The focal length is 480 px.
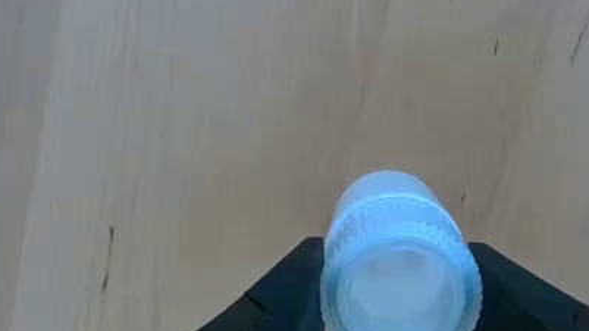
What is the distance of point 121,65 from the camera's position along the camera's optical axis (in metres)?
0.148

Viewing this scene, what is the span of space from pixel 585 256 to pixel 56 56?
0.171 m

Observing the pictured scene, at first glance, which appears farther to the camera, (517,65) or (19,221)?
(19,221)

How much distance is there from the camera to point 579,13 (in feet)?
0.425

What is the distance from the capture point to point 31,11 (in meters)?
0.150

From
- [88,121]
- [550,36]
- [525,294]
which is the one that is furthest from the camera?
[88,121]

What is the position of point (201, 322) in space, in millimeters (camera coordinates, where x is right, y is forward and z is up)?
(-29, 155, -50)

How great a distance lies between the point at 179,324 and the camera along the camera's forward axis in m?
0.156

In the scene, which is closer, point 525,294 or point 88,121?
point 525,294

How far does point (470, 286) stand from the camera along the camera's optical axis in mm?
82

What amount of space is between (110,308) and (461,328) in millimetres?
117

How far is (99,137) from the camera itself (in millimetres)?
152

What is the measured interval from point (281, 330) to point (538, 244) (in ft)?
0.349

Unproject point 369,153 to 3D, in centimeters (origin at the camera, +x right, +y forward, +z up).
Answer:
(2.3, 14.2, 0.4)

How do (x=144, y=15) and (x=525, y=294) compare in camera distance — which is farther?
(x=144, y=15)

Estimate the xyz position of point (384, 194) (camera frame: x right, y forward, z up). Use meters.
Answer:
(0.019, 0.099, -0.006)

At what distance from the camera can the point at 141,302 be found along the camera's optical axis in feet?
0.513

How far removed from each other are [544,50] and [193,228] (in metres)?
0.119

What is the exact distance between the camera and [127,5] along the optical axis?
146mm

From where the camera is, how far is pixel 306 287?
0.079 metres

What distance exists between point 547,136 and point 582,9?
38mm

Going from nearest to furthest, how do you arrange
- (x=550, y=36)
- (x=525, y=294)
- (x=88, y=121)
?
(x=525, y=294) < (x=550, y=36) < (x=88, y=121)

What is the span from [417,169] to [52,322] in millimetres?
126
